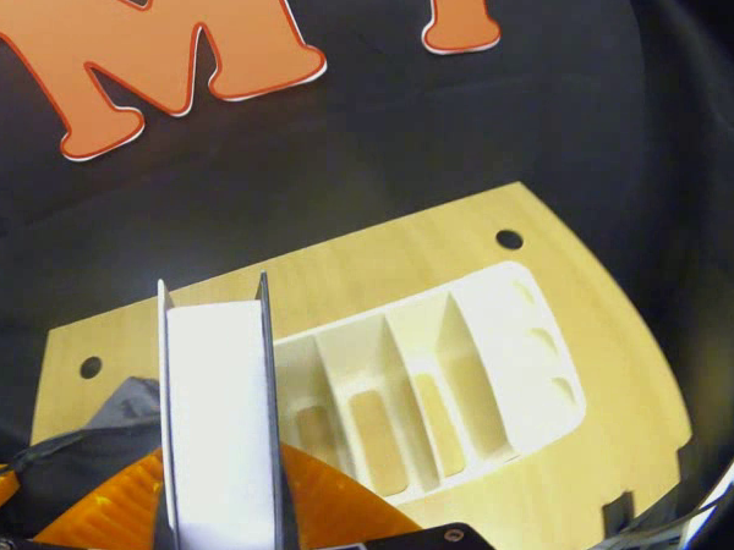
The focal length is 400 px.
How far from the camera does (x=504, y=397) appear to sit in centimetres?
39.6

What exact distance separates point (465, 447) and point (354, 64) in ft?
1.947

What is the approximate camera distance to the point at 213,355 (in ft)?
0.359

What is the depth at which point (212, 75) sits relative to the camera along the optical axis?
0.379 metres

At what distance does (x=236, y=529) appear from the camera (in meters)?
0.086

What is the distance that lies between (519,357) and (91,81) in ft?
1.963

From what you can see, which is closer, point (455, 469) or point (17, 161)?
point (17, 161)

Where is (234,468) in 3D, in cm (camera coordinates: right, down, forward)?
(-3.4, 6.4, 9.6)

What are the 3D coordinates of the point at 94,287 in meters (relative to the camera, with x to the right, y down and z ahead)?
(-0.500, 0.025, 0.598)

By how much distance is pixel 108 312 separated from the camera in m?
0.680

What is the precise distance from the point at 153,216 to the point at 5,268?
30.7cm

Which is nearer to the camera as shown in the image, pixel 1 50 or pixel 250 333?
pixel 250 333

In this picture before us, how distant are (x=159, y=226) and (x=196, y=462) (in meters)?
0.552

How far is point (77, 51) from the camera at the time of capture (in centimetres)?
26.9

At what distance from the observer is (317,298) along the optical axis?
67.8 cm

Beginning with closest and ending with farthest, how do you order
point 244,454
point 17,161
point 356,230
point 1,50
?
point 244,454
point 1,50
point 17,161
point 356,230

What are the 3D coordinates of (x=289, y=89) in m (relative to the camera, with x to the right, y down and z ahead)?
(-0.077, -0.267, 0.443)

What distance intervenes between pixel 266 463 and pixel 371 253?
2.119 ft

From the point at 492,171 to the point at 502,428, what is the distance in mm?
562

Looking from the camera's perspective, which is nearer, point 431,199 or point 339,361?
point 339,361

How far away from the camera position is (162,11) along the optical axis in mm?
284

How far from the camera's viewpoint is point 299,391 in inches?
19.99

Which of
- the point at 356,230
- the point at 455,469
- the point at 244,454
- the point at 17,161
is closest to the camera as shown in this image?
the point at 244,454
